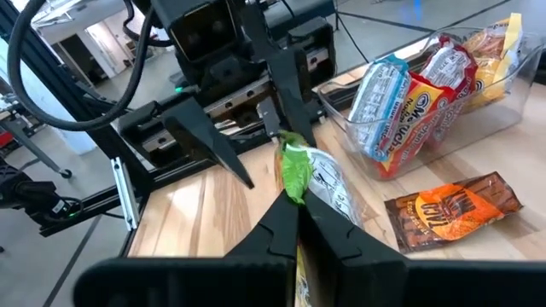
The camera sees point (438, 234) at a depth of 30 centimetres.
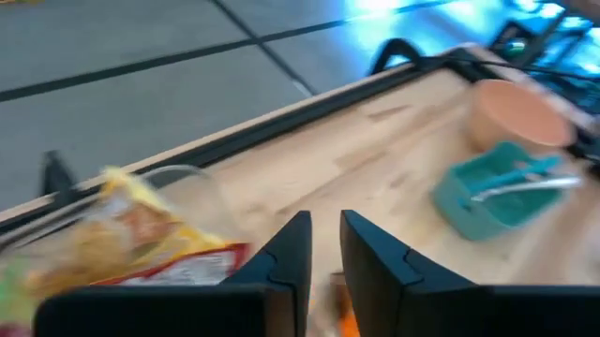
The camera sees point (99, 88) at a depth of 161 centimetres.
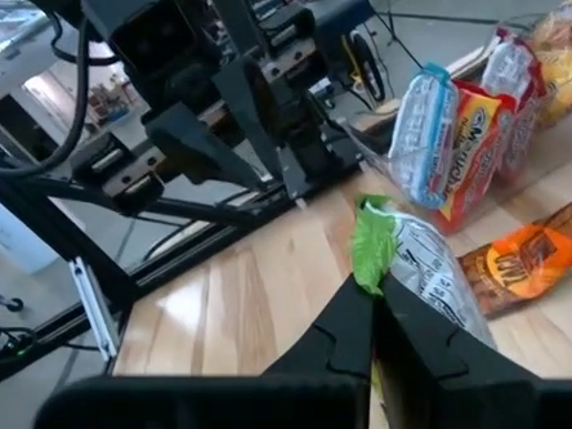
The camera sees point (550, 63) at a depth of 38 centimetres.
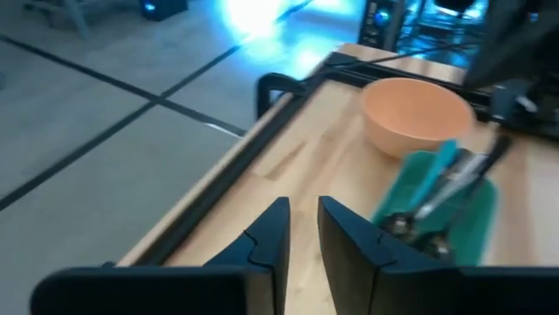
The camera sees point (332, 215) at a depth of 9 centimetres.
